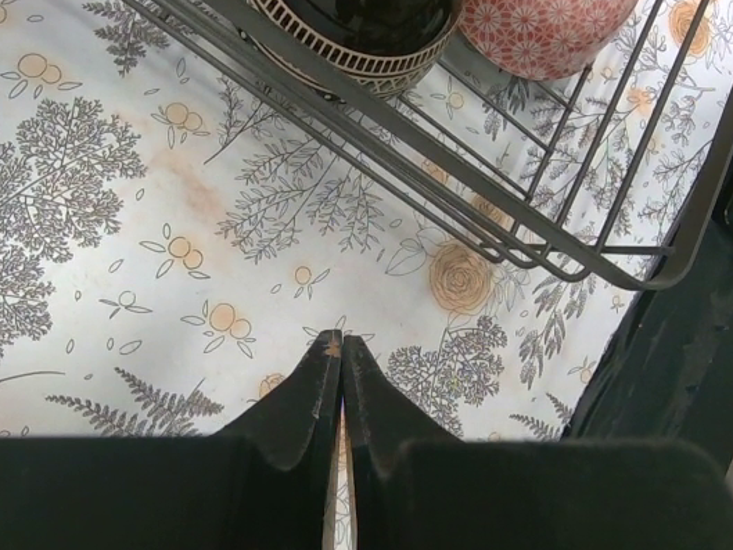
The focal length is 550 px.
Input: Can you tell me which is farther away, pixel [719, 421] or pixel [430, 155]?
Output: Pixel [719, 421].
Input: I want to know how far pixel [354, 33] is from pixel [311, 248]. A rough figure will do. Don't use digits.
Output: Four inches.
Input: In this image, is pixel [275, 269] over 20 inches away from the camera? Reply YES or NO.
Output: NO.
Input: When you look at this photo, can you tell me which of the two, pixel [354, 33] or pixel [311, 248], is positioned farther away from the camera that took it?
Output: Pixel [311, 248].
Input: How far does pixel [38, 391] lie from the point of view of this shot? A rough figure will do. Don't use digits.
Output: Eight inches.
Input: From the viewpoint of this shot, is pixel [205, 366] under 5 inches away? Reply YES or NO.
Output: NO.
